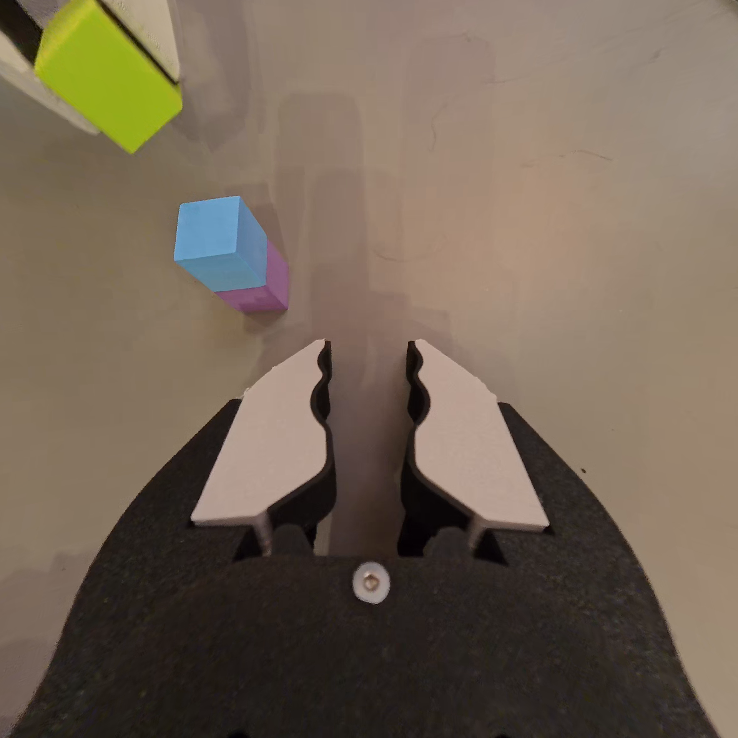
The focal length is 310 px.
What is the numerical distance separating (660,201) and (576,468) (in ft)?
0.436

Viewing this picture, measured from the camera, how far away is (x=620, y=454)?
0.127 m

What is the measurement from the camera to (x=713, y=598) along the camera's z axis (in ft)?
0.373

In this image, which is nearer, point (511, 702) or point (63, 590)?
point (511, 702)

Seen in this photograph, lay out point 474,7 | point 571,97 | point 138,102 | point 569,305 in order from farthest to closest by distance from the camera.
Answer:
point 474,7, point 571,97, point 569,305, point 138,102

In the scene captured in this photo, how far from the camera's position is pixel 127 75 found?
3.54 inches

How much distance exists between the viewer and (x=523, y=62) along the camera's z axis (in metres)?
0.173

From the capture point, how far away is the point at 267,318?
0.532ft

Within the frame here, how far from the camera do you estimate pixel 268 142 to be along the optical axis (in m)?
0.185

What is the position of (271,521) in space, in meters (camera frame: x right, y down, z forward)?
(-0.020, 0.031, 0.063)

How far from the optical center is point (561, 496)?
0.220 feet

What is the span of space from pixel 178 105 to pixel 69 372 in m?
0.153

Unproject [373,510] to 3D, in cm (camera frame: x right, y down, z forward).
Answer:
(0.2, 6.2, 13.6)

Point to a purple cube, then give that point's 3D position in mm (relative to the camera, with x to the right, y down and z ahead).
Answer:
[267,289], at (-46, -36, 140)

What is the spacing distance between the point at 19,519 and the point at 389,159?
26.9 cm

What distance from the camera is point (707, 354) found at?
0.428 feet

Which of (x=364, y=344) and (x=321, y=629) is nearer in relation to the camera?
(x=321, y=629)

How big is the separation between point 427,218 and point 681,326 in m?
0.124

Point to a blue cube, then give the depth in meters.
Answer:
(217, 239), 0.116 meters
